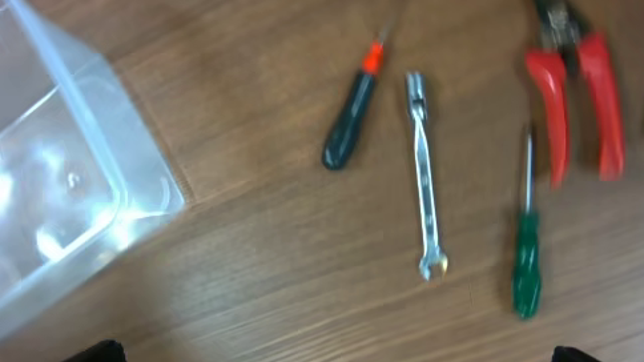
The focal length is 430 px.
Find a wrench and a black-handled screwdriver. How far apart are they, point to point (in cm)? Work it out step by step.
Wrench: pixel (434, 260), depth ≈ 31.9 cm
Black-handled screwdriver: pixel (342, 140), depth ≈ 31.7 cm
Offset across the image ≈ 11.1 cm
Depth offset = 31.9 - 31.7 = 0.2 cm
Total distance = √(offset across the image² + depth offset²) = √(11.1² + 0.2²) = 11.1 cm
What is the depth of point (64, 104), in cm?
38.1
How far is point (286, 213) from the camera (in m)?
0.342
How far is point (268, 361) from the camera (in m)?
0.341
